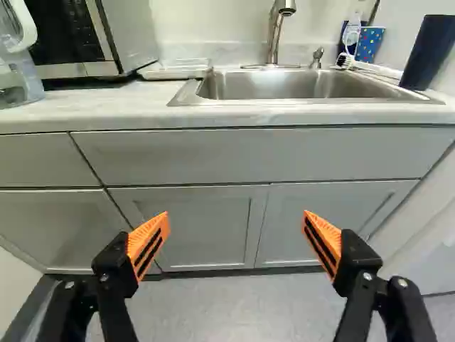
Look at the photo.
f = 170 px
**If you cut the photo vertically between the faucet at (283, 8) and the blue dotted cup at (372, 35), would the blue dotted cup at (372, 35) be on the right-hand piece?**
yes

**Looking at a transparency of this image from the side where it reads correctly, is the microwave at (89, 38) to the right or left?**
left

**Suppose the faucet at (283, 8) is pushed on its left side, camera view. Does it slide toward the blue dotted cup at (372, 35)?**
yes

